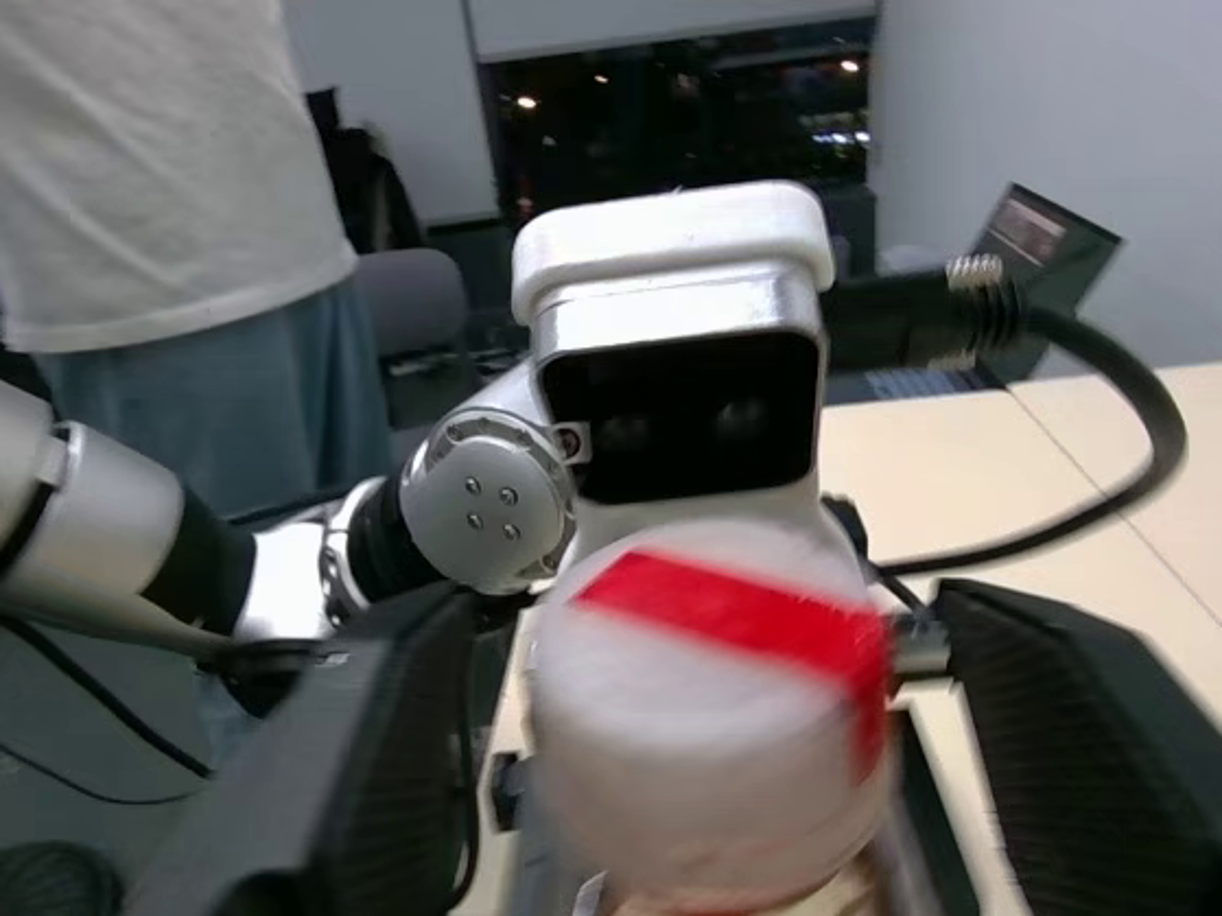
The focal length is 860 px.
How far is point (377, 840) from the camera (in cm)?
7.0
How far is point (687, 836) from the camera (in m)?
0.085
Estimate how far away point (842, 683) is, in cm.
8.3
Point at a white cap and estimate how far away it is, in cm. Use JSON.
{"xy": [709, 683], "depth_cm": 8.4}
